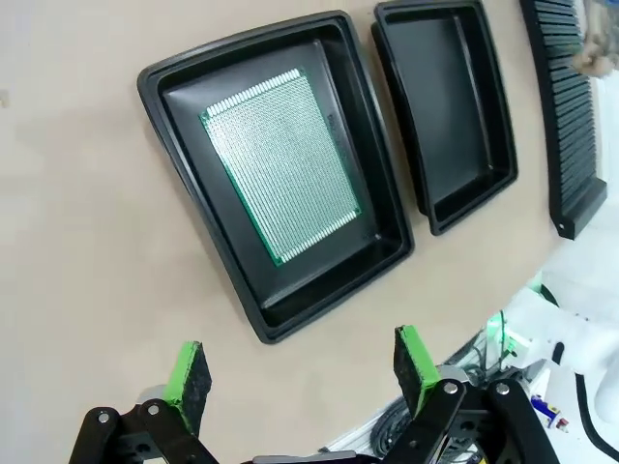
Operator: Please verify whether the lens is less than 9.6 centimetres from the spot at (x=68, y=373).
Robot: no
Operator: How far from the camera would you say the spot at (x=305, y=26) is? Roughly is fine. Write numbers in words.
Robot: nineteen centimetres
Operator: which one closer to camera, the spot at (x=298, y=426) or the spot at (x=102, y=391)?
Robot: the spot at (x=102, y=391)
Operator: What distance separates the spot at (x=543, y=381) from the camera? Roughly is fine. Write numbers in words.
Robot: eighty-six centimetres
